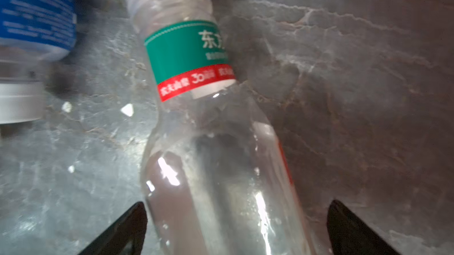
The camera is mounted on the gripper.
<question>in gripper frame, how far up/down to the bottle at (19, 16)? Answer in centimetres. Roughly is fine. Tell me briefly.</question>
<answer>Move 8 centimetres up.</answer>
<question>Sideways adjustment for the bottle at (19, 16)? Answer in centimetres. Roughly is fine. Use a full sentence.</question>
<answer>The lateral shift required before the jaws line up with the bottle at (19, 16) is 10 centimetres to the left.</answer>
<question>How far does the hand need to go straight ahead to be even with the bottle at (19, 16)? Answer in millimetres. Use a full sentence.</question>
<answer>The axial distance from the jaws to the bottle at (19, 16) is 38 millimetres.</answer>
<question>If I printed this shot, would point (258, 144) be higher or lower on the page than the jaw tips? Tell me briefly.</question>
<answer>In the shot, point (258, 144) appears higher than the jaw tips.</answer>
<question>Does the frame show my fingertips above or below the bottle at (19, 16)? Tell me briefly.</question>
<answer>In the frame, the fingertips are below the bottle at (19, 16).</answer>
